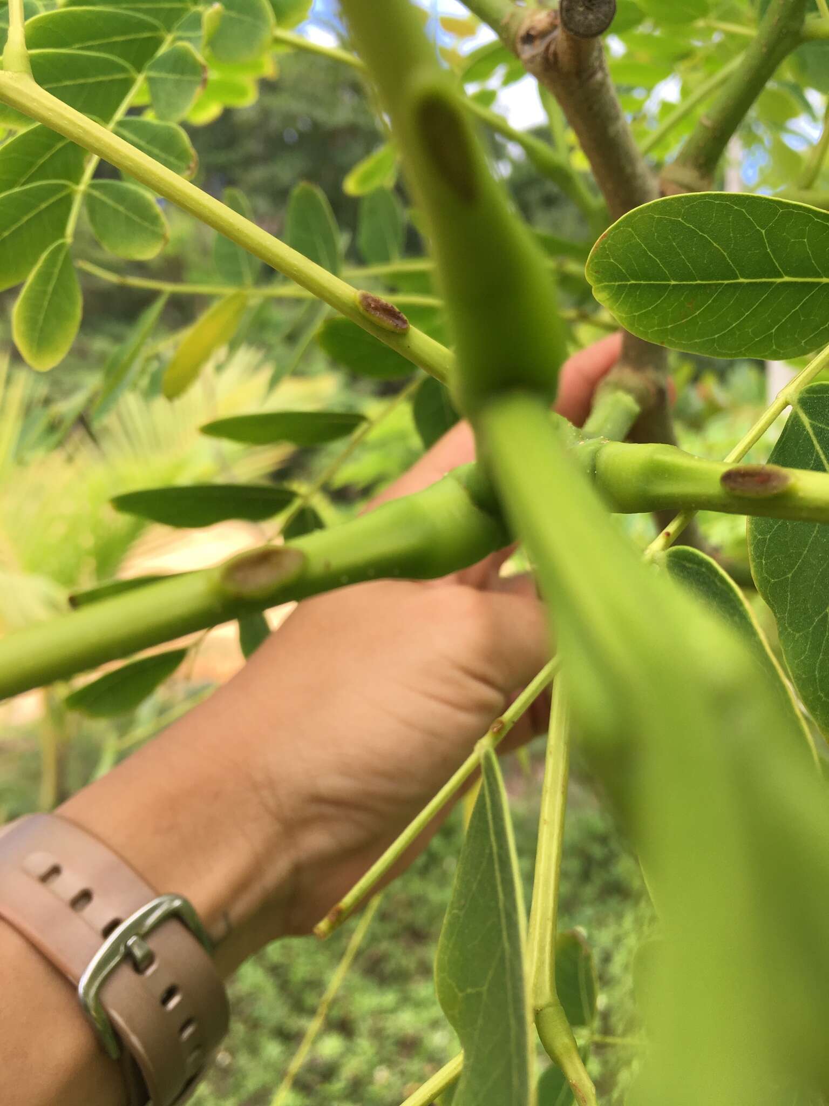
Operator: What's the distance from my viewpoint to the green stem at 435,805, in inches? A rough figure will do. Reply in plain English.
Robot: From the viewpoint of this photo, the green stem at 435,805 is 8 in away.
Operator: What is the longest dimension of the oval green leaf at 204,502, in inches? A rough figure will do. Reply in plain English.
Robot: The longest side of the oval green leaf at 204,502 is approximately 2 in.
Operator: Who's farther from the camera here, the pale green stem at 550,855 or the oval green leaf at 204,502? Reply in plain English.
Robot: Comparing the oval green leaf at 204,502 and the pale green stem at 550,855, the more distant object is the oval green leaf.
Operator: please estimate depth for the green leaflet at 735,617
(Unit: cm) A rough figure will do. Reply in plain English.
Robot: The green leaflet at 735,617 sits 17 cm from the camera.
